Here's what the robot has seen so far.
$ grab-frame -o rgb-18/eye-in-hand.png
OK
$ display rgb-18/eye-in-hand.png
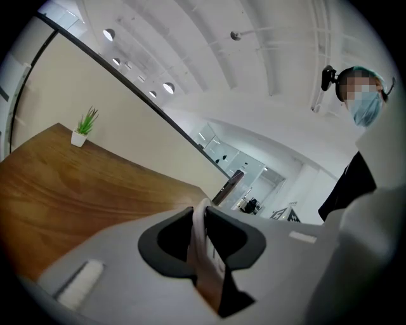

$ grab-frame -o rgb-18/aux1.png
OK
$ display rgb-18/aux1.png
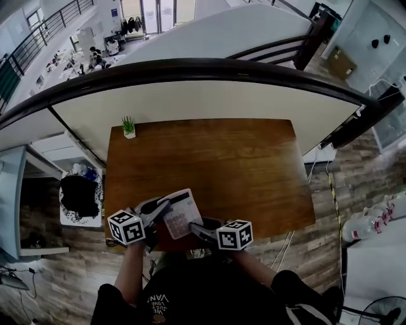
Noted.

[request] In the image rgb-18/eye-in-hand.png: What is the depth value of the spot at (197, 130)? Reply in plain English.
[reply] The camera's distance to the spot at (197, 130) comes out to 3.74 m.
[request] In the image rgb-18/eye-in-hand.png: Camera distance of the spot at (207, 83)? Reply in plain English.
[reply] Seen from the camera, the spot at (207, 83) lies at a depth of 3.40 m.
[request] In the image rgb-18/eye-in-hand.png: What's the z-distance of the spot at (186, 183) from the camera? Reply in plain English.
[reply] The image puts the spot at (186, 183) at a depth of 0.71 m.
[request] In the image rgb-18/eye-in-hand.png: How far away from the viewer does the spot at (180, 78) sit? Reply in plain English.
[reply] In camera coordinates, the spot at (180, 78) has a depth of 3.70 m.
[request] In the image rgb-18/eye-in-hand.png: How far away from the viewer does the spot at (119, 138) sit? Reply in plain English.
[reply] The spot at (119, 138) appears at a camera distance of 0.32 m.
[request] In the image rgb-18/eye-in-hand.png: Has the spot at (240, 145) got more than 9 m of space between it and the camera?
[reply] no
